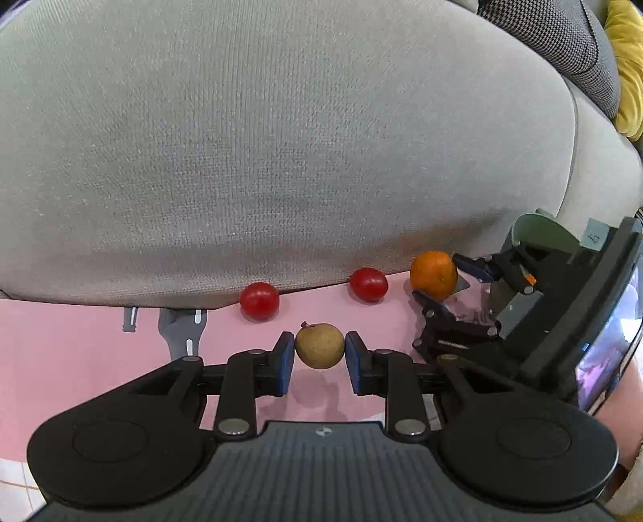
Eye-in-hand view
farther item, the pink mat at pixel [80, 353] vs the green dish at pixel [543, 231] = the green dish
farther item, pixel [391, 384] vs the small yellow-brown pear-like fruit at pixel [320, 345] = the small yellow-brown pear-like fruit at pixel [320, 345]
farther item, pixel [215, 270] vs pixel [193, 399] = pixel [215, 270]
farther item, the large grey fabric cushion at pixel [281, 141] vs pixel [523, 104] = pixel [523, 104]
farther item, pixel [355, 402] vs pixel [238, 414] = pixel [355, 402]
